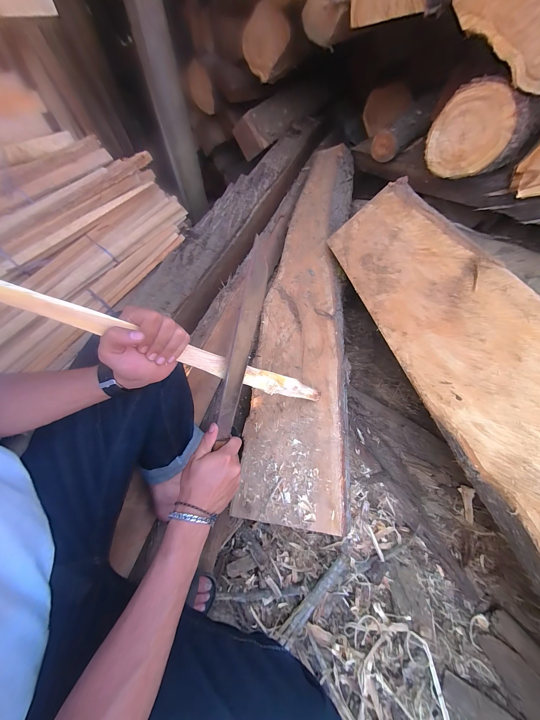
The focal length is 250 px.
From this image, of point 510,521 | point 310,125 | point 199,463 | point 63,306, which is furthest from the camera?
point 310,125

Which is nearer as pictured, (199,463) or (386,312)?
(199,463)

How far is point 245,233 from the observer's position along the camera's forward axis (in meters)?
1.098

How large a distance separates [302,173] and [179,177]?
0.700 m

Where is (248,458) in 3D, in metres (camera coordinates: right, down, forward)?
(-0.055, 0.256, 0.638)

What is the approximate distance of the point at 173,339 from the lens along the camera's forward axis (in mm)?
299

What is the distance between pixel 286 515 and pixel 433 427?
53.8 cm

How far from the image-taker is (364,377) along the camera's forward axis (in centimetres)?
92.3

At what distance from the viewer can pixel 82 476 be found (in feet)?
1.299

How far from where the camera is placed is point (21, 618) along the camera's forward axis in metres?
0.256

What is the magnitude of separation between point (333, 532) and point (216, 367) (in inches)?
16.71

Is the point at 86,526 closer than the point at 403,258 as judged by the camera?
Yes

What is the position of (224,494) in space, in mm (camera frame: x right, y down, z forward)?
(-65, 195, 355)

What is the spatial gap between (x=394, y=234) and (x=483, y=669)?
103.1 centimetres

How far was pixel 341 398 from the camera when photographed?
0.645m

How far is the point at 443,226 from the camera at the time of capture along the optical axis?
635 millimetres

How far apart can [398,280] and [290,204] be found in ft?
2.511

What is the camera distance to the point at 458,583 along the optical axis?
57.1 cm

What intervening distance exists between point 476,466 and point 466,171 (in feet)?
2.683

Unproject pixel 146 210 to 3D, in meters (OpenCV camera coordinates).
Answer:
(-0.468, -0.570, 0.933)

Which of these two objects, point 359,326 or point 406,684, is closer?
point 406,684

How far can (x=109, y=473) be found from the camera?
0.426 metres

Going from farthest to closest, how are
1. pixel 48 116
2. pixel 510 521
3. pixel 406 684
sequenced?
pixel 48 116, pixel 406 684, pixel 510 521
